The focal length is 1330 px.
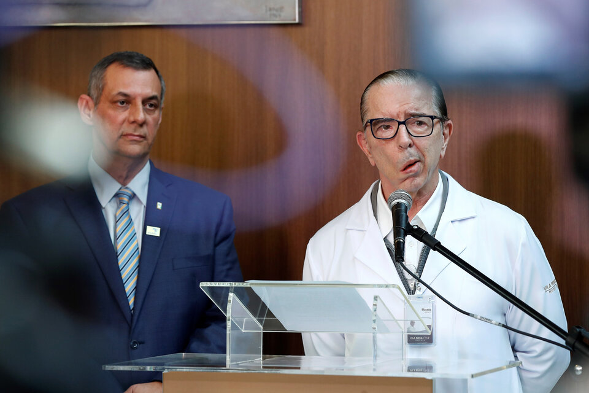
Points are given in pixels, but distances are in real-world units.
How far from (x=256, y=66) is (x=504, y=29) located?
3.80 feet

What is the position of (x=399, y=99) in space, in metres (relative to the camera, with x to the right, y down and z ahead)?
(0.40, -0.37, 5.03)

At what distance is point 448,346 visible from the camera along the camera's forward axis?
15.2ft

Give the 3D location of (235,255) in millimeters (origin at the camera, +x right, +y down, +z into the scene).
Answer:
(-266, 263, 5961)

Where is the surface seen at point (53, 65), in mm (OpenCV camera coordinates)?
(-1137, -617, 6246)

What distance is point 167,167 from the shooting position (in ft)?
20.2

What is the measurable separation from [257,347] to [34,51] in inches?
119

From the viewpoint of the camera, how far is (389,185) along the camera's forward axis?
5.07 m

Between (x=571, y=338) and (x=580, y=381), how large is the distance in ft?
8.75

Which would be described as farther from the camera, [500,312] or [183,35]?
[183,35]

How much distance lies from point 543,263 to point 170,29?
2.27m

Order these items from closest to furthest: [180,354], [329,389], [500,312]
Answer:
[329,389] → [180,354] → [500,312]

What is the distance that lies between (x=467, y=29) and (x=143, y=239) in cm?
169

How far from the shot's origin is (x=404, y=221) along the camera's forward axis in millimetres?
3191

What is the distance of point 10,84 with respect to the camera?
6238 millimetres

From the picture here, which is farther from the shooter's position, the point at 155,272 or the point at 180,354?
the point at 155,272

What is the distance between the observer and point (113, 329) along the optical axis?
18.5 ft

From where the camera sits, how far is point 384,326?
11.3 ft

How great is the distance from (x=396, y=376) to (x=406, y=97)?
2205 millimetres

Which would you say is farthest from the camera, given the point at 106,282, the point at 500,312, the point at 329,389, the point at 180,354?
the point at 106,282

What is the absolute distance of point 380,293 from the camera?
3.37m

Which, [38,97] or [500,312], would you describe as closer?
[500,312]

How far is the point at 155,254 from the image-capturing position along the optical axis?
5758 mm
